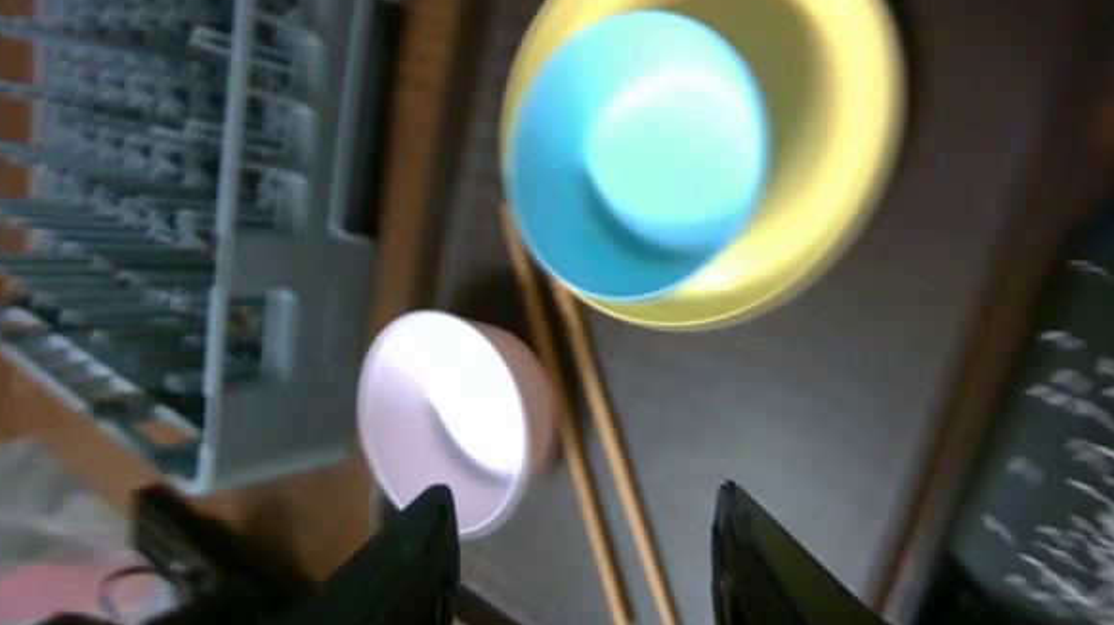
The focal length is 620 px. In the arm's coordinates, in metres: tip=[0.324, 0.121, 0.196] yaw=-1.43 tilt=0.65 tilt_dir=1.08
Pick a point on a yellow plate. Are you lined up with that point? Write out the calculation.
Yellow plate: pixel (801, 18)
Going straight down, the gripper lands at: (822, 367)
Offset right in the picture ≈ -0.012 m
Offset up in the picture ≈ 0.149 m
Picture right, in the arm's axes = (cos(yaw), sin(yaw)) = (cos(-1.43), sin(-1.43)) = (0.140, -0.990)
Picture up, in the arm's axes = (-sin(yaw), cos(yaw)) = (0.990, 0.140)
Move = offset right × picture right + offset up × picture up = -0.012 × (0.140, -0.990) + 0.149 × (0.990, 0.140) = (0.146, 0.033) m
Goal = tip + move = (0.324, 0.121) + (0.146, 0.033) = (0.470, 0.154) m
Length of the move = √(0.146² + 0.033²) = 0.150 m
Lined up (within 0.02 m)? 0.150 ≥ 0.02, so no
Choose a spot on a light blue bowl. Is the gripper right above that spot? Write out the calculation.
Light blue bowl: pixel (641, 142)
Going straight down, the gripper lands at: (822, 367)
Offset right in the picture ≈ -0.087 m
Offset up in the picture ≈ 0.104 m
Picture right, in the arm's axes = (cos(yaw), sin(yaw)) = (cos(-1.43), sin(-1.43)) = (0.140, -0.990)
Picture up, in the arm's axes = (-sin(yaw), cos(yaw)) = (0.990, 0.140)
Move = offset right × picture right + offset up × picture up = -0.087 × (0.140, -0.990) + 0.104 × (0.990, 0.140) = (0.091, 0.101) m
Goal = tip + move = (0.324, 0.121) + (0.091, 0.101) = (0.415, 0.222) m
Length of the move = √(0.091² + 0.101²) = 0.136 m
Lined up (within 0.02 m)? 0.136 ≥ 0.02, so no
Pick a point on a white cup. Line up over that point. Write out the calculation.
White cup: pixel (453, 387)
Going straight down, the gripper lands at: (822, 367)
Offset right in the picture ≈ -0.210 m
Offset up in the picture ≈ -0.030 m
Picture right, in the arm's axes = (cos(yaw), sin(yaw)) = (cos(-1.43), sin(-1.43)) = (0.140, -0.990)
Picture up, in the arm's axes = (-sin(yaw), cos(yaw)) = (0.990, 0.140)
Move = offset right × picture right + offset up × picture up = -0.210 × (0.140, -0.990) + (-0.030) × (0.990, 0.140) = (-0.059, 0.204) m
Goal = tip + move = (0.324, 0.121) + (-0.059, 0.204) = (0.265, 0.325) m
Length of the move = √((-0.059)² + 0.204²) = 0.212 m
Lined up already (within 0.02 m)? 0.212 ≥ 0.02, so no
